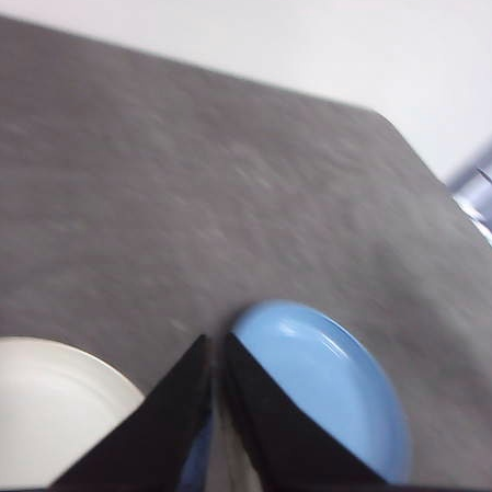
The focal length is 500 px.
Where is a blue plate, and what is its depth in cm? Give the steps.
Location: (312, 357)
Opposite edges: (258, 304), (410, 456)
Span in pixels = sqrt((410 - 258)**2 + (456 - 304)**2) = 215 px
Real span ~ 21.7 cm
Depth = focal length * real span / span in pixels = 500 * 21.7 / 215 = 50.5 cm
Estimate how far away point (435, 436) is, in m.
0.54
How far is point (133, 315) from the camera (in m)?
0.44
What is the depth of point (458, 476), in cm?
52.1
